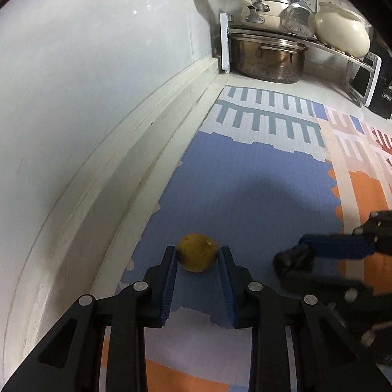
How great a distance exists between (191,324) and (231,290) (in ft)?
0.18

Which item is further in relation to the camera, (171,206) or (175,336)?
(171,206)

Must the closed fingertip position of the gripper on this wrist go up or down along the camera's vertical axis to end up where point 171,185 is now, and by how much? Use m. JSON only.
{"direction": "up", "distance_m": 0.051}

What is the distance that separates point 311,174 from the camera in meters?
0.18

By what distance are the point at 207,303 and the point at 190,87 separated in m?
0.28

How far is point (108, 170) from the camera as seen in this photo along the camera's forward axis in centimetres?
13.8

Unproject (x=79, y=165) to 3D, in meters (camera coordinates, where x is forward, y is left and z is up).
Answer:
(0.119, 0.088, 0.024)

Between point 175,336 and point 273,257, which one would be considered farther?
point 273,257

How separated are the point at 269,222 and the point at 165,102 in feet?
0.57

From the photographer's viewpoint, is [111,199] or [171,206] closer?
[111,199]

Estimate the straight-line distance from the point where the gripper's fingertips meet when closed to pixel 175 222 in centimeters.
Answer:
3.6

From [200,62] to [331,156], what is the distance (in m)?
0.29

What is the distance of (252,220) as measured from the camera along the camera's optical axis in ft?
0.49

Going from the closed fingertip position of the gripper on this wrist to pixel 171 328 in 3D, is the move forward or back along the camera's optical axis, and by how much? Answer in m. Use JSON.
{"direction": "back", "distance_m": 0.025}

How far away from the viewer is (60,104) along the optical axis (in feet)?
0.28

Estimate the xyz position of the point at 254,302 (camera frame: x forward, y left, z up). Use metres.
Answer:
(0.068, -0.026, -0.046)

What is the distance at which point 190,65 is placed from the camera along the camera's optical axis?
26.5cm

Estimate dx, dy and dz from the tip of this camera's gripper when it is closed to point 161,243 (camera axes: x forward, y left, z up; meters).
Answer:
(0.013, 0.028, 0.003)

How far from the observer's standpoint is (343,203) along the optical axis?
15.0 cm

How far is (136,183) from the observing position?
172mm

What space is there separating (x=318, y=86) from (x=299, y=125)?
11.22 inches

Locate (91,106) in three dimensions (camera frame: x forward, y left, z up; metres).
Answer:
(0.114, 0.080, 0.069)

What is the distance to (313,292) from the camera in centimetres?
7.8

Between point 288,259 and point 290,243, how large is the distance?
0.03 metres

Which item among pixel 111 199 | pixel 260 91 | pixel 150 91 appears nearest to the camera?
pixel 111 199

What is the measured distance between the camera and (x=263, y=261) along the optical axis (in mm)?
129

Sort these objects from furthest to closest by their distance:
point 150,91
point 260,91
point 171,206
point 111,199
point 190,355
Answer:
point 260,91
point 150,91
point 171,206
point 111,199
point 190,355
